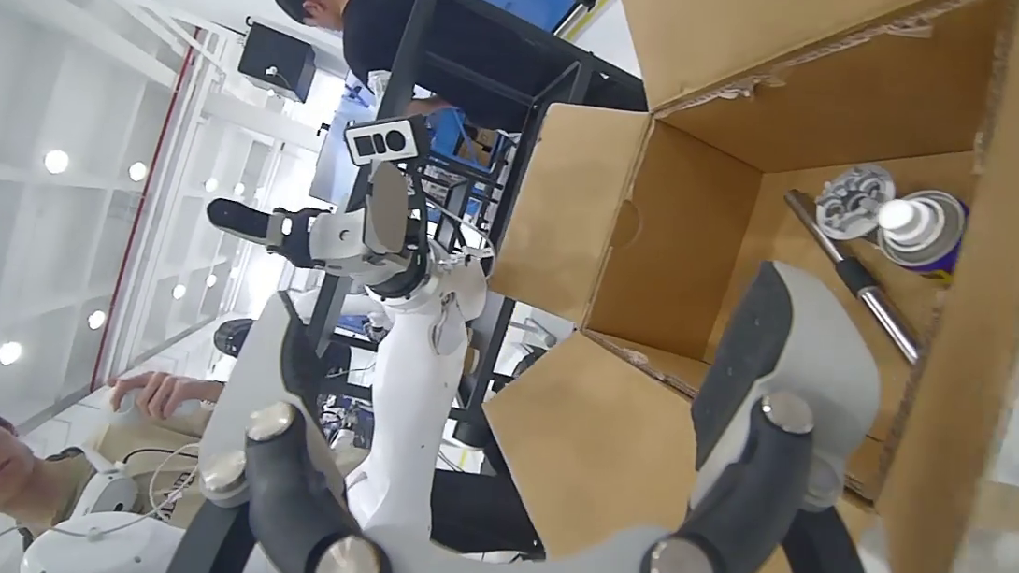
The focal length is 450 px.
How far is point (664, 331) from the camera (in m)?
0.47
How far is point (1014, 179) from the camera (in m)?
0.16
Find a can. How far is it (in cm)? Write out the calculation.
Location: (921, 229)
Endpoints: (909, 269), (929, 191)
Size in the image = √((929 − 909)² + (269 − 191)²) = 81 px
Physical size ≈ 4.4 cm
Depth = focal length × physical size ÷ size in the image = 450 × 4.4 ÷ 81 = 24.4 cm
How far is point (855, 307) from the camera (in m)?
0.35
